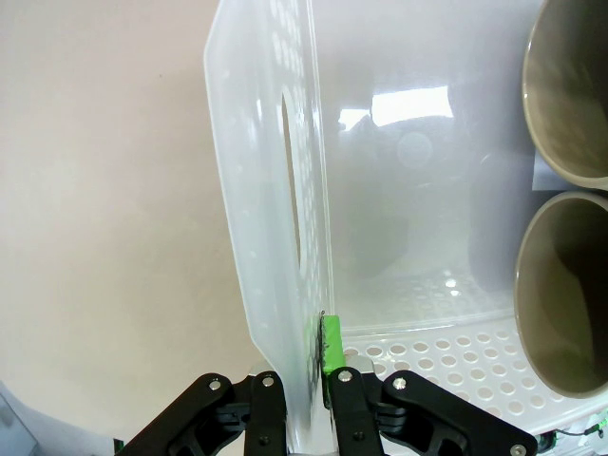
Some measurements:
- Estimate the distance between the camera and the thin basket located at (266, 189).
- about 75 mm
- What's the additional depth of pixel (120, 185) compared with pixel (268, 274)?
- about 93 mm
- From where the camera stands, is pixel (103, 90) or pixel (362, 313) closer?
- pixel (103, 90)
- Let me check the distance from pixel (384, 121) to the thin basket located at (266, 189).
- about 94 mm
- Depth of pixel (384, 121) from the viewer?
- about 148 mm
